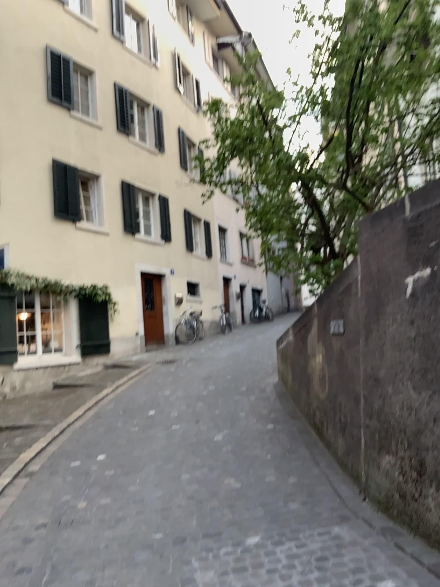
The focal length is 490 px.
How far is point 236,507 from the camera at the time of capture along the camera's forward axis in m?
3.73

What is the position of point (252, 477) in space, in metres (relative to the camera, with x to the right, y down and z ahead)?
(0.27, 1.62, 4.30)

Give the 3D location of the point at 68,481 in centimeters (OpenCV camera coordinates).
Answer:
(-144, 179, 465)

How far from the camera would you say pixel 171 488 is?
4211mm

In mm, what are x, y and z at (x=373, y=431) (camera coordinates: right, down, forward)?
(1097, 1000, 3537)

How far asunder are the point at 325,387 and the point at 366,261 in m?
1.56

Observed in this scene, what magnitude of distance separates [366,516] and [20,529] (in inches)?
100

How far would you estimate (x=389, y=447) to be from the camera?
332cm

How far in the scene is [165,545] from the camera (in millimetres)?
3221

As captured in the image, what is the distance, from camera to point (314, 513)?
3.49 meters

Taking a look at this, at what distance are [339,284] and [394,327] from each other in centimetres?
121

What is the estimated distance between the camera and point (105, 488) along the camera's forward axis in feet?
14.3

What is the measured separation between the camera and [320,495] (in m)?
3.79

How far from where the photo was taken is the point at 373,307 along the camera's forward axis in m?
3.63

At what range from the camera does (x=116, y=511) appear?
3.86 meters
